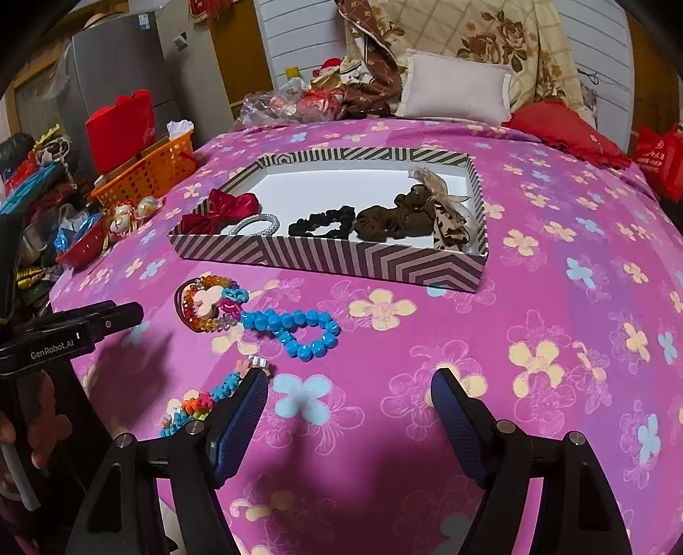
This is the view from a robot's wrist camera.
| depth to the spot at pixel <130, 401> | 15.6 centimetres. |
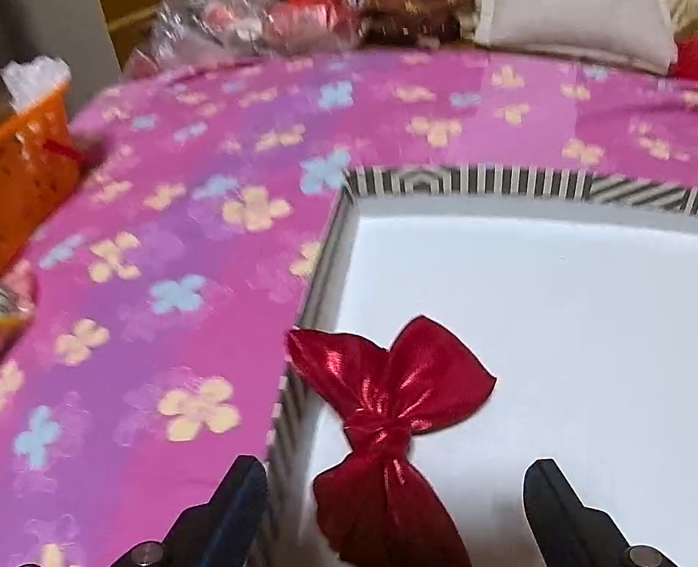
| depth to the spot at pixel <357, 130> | 40.0 centimetres. |
